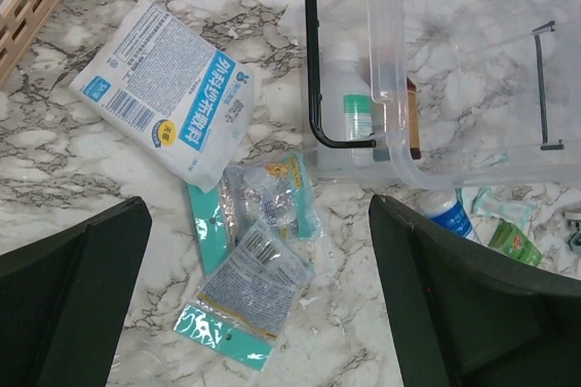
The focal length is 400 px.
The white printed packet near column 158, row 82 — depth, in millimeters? 270mm
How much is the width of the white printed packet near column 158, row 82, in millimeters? 109mm
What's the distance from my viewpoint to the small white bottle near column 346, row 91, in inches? 12.0in
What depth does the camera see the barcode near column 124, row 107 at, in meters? 0.258m
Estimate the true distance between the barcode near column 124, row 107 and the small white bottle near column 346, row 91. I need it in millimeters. 158mm
